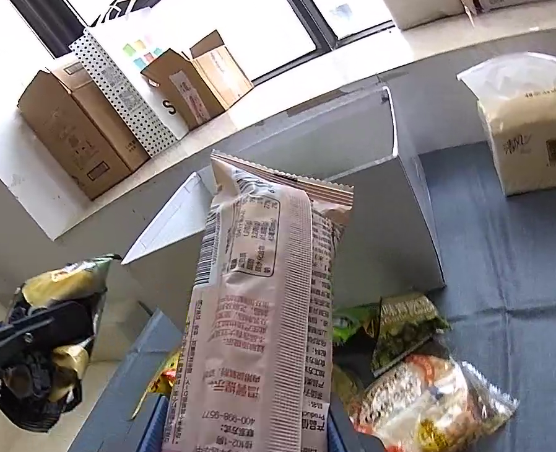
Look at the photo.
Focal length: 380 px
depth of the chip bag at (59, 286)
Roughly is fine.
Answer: The chip bag at (59, 286) sits about 19cm away.
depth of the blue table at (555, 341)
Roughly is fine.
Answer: The blue table at (555, 341) sits about 19cm away.
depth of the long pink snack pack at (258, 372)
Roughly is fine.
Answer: The long pink snack pack at (258, 372) sits about 9cm away.
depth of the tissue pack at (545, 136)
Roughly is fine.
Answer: The tissue pack at (545, 136) sits about 28cm away.
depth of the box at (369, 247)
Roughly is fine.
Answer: The box at (369, 247) sits about 28cm away.
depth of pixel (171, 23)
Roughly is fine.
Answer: Pixel (171, 23) sits about 105cm away.
